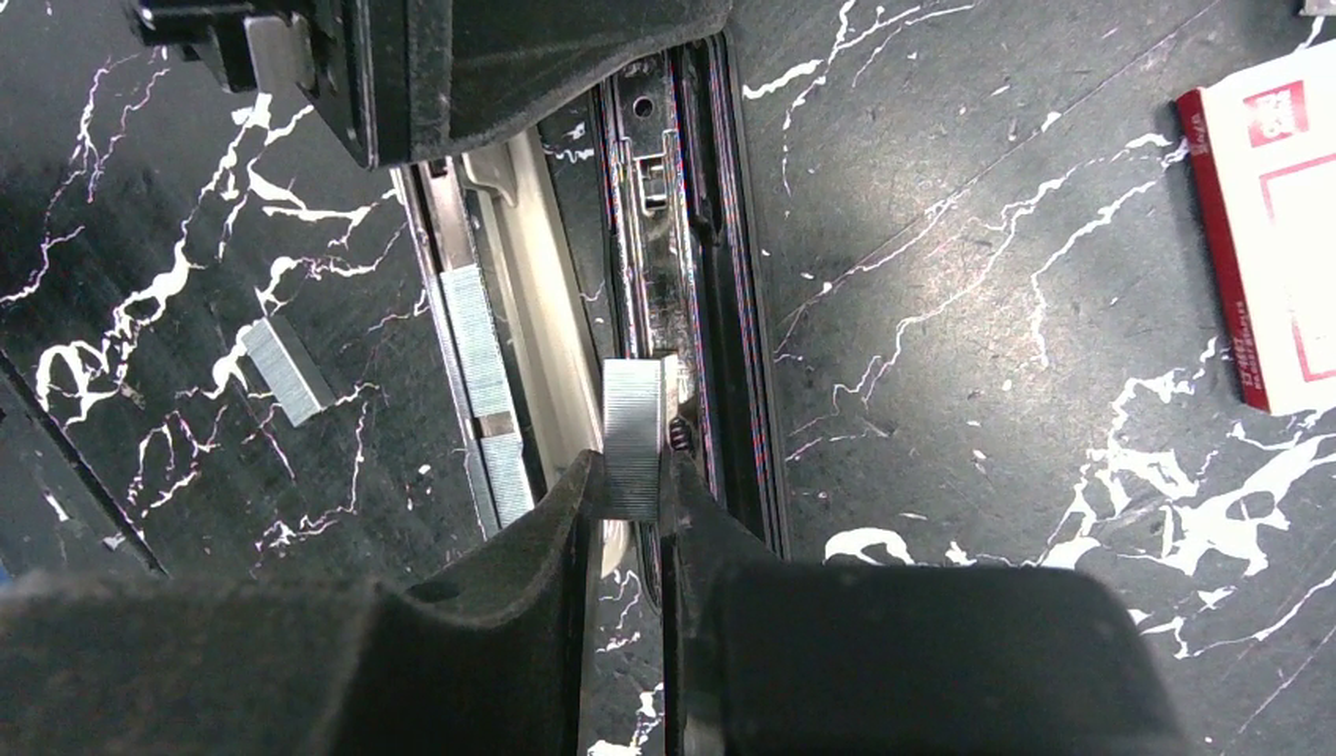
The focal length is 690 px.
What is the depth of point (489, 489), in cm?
16.5
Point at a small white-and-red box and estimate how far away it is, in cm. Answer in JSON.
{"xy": [1259, 118], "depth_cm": 13.0}
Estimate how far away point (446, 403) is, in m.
0.198
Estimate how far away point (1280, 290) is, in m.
0.134
